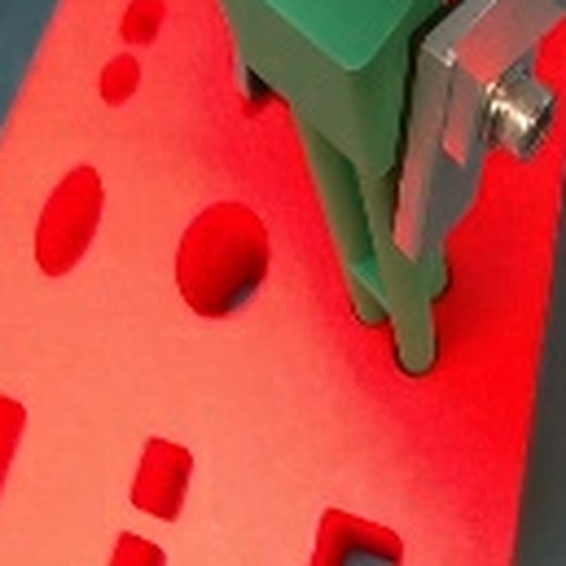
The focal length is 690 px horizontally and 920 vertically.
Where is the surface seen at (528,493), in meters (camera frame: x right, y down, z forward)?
(0.089, 0.057, 0.245)

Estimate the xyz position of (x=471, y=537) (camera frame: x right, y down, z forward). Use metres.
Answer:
(0.055, 0.055, 0.198)

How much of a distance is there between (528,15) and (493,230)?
5.21 inches

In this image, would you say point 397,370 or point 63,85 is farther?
point 63,85

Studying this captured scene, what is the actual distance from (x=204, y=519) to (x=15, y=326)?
0.324 feet

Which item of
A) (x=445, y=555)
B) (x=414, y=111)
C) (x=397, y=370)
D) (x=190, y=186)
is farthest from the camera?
(x=190, y=186)

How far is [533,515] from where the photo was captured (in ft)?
0.795

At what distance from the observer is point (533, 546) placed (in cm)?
23.9

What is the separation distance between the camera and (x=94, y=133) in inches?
11.33

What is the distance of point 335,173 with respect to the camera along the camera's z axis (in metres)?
0.162

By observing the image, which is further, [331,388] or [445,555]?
[331,388]

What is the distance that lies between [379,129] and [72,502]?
0.533 ft

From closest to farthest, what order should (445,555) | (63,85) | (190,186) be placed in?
(445,555)
(190,186)
(63,85)

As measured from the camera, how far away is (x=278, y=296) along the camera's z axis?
0.790 ft

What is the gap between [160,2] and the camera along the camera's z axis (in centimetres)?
30.8

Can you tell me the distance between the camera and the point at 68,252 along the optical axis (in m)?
0.294

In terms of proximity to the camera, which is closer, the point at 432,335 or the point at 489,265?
the point at 432,335

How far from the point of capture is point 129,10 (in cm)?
30.9

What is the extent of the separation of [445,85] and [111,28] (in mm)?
232

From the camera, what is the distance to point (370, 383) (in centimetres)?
22.2

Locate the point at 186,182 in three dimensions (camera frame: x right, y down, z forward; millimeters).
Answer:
(-37, -29, 268)

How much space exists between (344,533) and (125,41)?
0.602 ft

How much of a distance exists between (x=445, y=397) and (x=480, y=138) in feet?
0.378
